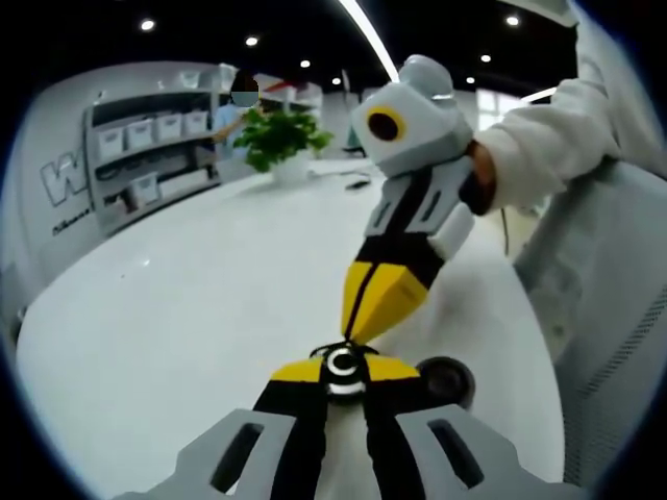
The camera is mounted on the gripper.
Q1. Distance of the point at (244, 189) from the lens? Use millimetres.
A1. 865 millimeters.

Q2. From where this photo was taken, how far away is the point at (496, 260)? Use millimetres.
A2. 242 millimeters.

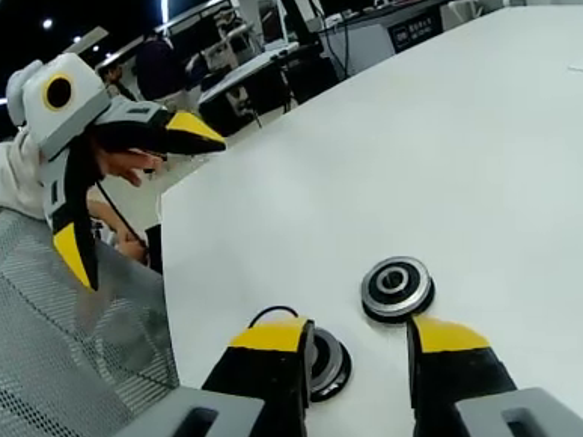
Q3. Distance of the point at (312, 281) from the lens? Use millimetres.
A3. 238 millimeters.

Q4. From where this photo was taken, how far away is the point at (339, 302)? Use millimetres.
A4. 210 millimeters.

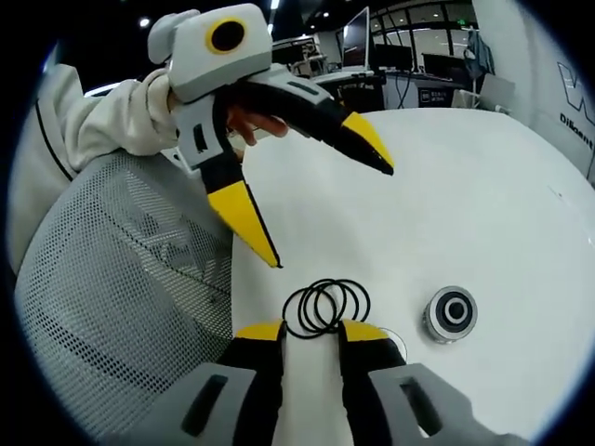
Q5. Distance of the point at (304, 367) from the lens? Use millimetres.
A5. 115 millimeters.

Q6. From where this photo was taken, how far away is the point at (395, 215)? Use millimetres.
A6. 193 millimeters.

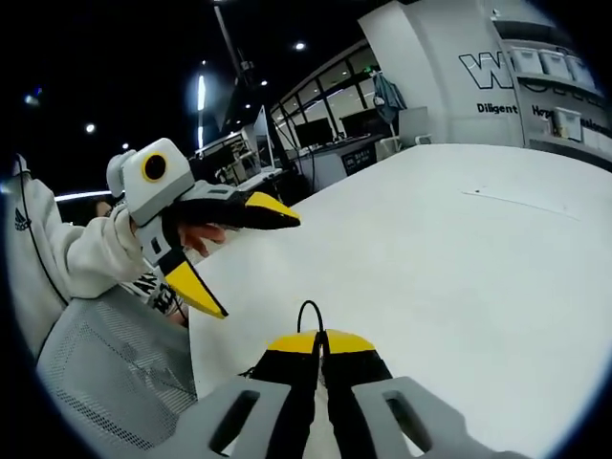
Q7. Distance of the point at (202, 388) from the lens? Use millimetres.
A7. 163 millimeters.

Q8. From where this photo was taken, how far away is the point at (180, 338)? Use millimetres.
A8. 250 millimeters.

